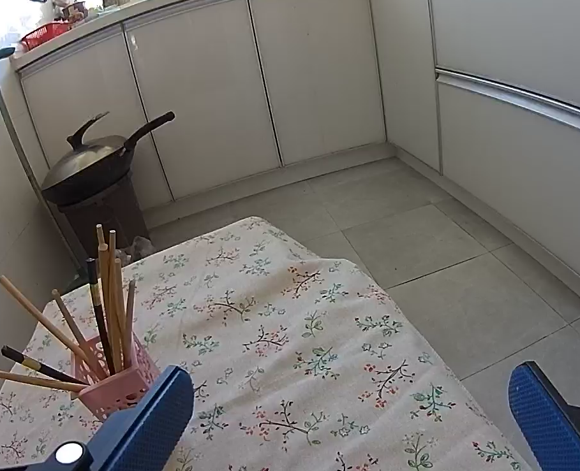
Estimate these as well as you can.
Question: What distance separates the spot at pixel <354, 25> from the camera?
Answer: 46.8 inches

Question: From the camera's point of view, which is nearer: the spot at pixel <367, 453> or the spot at pixel <405, 0>?
Answer: the spot at pixel <367, 453>

Question: So how far away from us is the floral cloth at <334, 413> in this picture?
Answer: 13.3 inches

Question: Which has more distance from the camera: the spot at pixel <298, 184> or the spot at pixel <461, 245>?
Answer: the spot at pixel <298, 184>

Question: depth of the spot at pixel <266, 188>
Answer: 56.5 inches

Question: If I'm looking through this camera, how far away is the spot at pixel <89, 179>?
Answer: 37.6 inches

